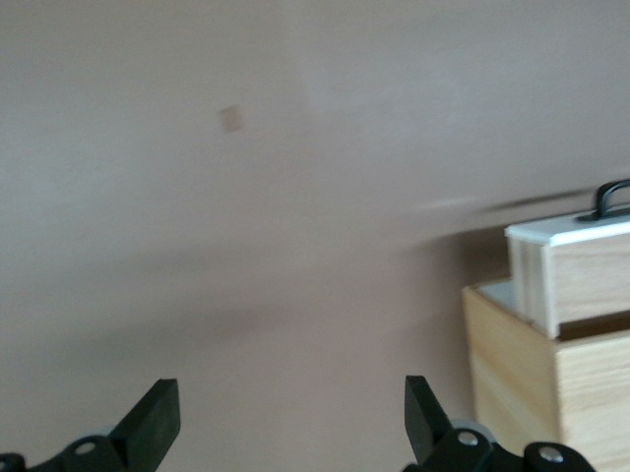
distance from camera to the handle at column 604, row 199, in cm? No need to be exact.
Around 38 cm

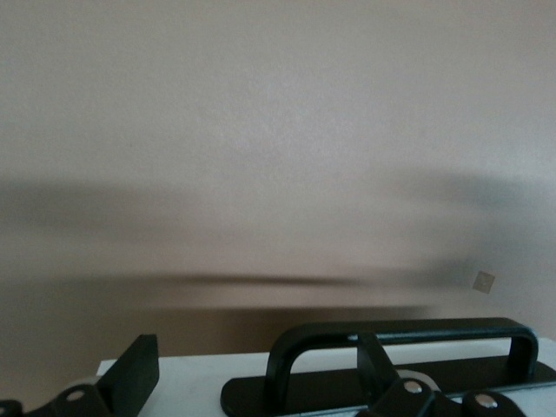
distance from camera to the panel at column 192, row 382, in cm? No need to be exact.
Around 19 cm

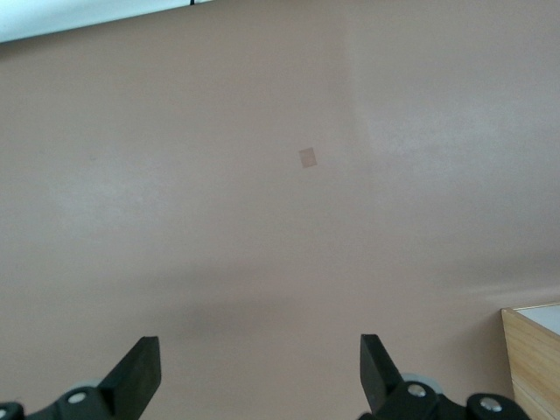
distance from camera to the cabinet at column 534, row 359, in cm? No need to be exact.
Around 47 cm

